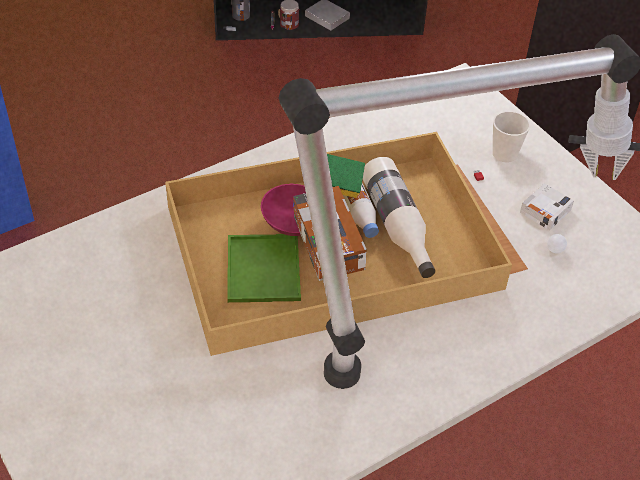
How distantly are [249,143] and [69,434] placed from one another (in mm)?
1913

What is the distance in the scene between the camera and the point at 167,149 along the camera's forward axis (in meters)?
3.545

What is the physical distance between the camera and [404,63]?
3.908 metres

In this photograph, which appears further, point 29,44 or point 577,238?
point 29,44

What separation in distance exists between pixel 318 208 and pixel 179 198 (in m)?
0.706

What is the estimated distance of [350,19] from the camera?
4.074 m

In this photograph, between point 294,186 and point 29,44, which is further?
point 29,44

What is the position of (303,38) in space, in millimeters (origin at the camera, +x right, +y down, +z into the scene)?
(-64, -780, 3993)

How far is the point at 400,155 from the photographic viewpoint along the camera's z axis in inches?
89.16

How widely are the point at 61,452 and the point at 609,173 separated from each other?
234.9 centimetres

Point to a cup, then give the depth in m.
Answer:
(509, 135), 2.229 m

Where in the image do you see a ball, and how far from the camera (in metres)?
[557,243], 2.094 metres

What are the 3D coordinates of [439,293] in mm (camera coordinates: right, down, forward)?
(231, 103, 1994)

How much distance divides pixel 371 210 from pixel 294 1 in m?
2.056

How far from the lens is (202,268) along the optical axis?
2060 millimetres

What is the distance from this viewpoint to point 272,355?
1.926 m

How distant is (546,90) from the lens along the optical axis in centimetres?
325.1

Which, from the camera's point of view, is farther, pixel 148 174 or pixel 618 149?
pixel 148 174

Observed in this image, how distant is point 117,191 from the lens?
3.401 meters
